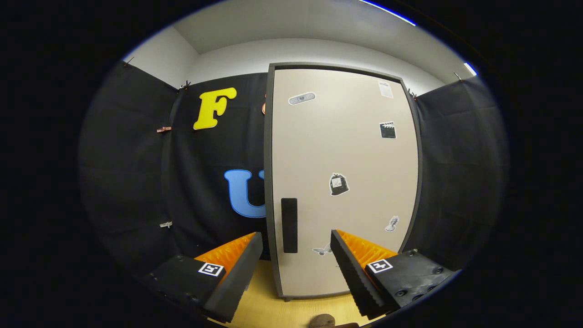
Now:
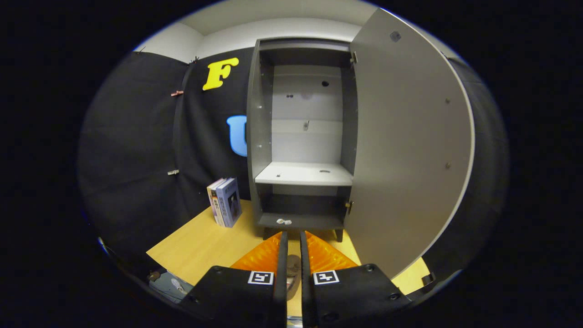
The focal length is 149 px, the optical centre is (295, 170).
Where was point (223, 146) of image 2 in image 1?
[222, 203]
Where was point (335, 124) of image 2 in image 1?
hidden
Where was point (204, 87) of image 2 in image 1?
[195, 126]
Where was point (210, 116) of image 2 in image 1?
[204, 166]
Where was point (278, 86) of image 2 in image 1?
hidden
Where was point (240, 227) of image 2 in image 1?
[255, 290]
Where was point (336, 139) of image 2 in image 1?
hidden
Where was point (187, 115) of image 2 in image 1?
[177, 160]
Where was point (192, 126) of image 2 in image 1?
[184, 176]
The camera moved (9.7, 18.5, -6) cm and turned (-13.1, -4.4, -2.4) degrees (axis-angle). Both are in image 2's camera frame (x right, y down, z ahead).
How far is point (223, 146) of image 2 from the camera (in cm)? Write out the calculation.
In image 1: (222, 203)
Lens distortion: too large to triangulate
Depth by eye ≈ 86.0 cm
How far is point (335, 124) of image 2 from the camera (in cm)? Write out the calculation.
In image 1: hidden, so can't triangulate
Depth by eye ≈ 66.6 cm
